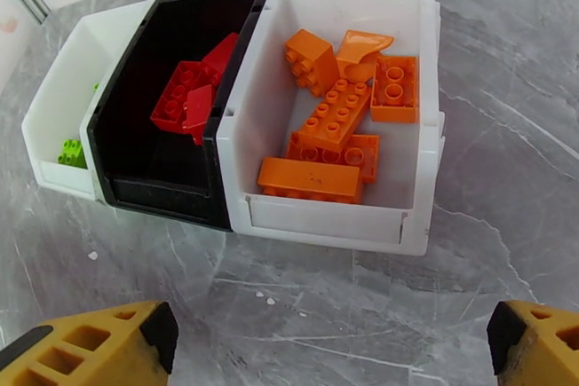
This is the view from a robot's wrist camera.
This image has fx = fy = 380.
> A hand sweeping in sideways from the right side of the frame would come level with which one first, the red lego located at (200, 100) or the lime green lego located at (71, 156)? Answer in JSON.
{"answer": "the red lego"}
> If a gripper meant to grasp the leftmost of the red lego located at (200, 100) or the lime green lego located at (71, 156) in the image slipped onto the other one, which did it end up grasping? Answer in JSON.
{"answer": "the red lego"}
